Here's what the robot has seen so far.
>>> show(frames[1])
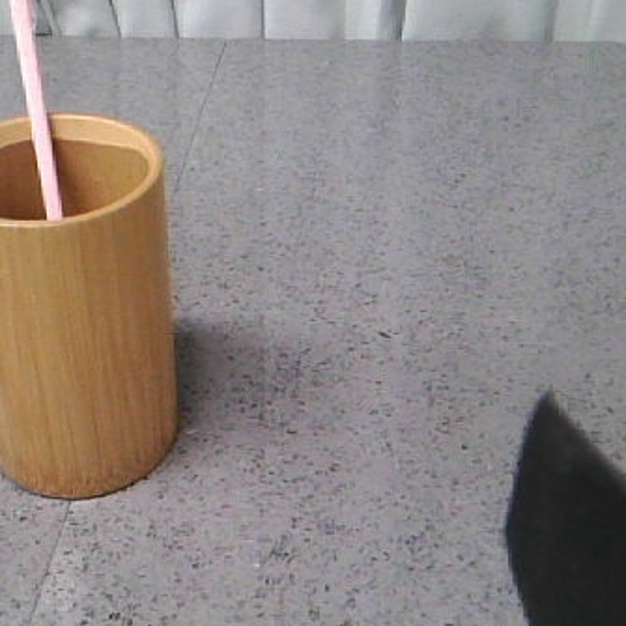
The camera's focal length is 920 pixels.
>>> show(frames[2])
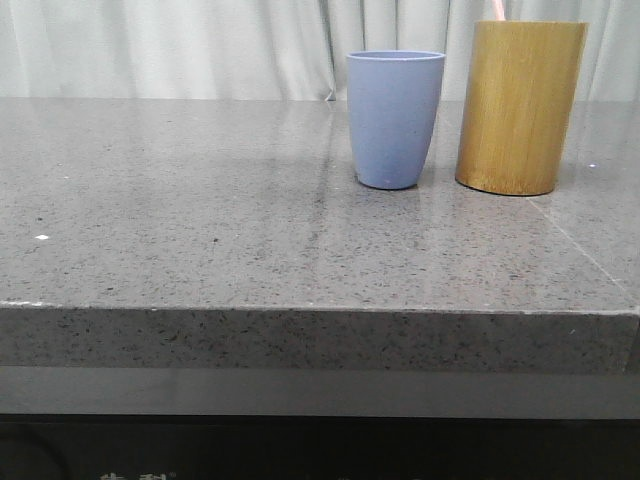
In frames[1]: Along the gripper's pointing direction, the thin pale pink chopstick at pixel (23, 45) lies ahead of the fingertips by 248 mm.
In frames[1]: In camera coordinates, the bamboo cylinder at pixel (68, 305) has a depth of 311 mm.
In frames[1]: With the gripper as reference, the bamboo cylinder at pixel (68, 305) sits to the left.
